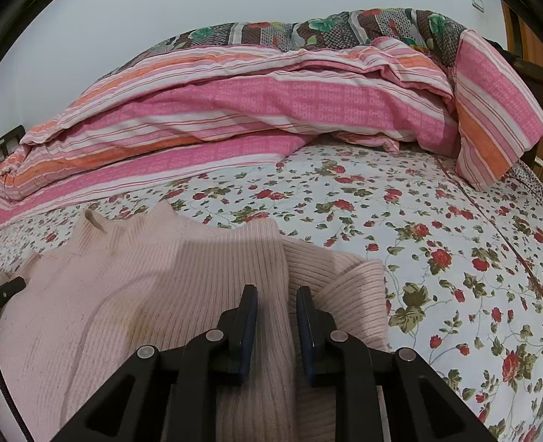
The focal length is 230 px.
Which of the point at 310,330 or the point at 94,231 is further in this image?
the point at 94,231

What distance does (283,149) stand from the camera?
0.337 meters

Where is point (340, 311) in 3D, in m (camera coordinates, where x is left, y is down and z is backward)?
(-0.035, 0.045, -0.104)

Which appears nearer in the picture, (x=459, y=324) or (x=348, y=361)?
(x=348, y=361)

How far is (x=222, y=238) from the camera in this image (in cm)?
16.2

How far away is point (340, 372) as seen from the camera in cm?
5.8

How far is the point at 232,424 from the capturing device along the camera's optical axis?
0.058 m

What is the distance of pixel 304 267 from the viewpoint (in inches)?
5.34

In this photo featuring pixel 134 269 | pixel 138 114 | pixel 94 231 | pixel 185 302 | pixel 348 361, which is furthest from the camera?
pixel 138 114

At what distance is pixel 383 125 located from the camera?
31.5 centimetres

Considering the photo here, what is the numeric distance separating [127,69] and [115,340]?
0.520m

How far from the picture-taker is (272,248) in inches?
5.67

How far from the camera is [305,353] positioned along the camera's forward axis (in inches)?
2.75

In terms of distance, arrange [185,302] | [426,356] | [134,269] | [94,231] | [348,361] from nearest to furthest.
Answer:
1. [348,361]
2. [426,356]
3. [185,302]
4. [134,269]
5. [94,231]

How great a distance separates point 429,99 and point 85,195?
647mm

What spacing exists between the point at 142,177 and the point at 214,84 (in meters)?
0.187

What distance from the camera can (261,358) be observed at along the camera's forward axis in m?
0.084

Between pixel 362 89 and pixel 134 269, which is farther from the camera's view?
pixel 362 89

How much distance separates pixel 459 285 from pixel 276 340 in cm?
13.0

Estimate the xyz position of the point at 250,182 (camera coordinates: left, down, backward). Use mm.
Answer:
(26, -48, -278)

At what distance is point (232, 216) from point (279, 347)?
0.147m

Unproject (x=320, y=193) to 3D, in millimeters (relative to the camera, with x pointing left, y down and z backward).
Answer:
(-52, -29, -235)

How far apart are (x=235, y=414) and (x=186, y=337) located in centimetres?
4.8
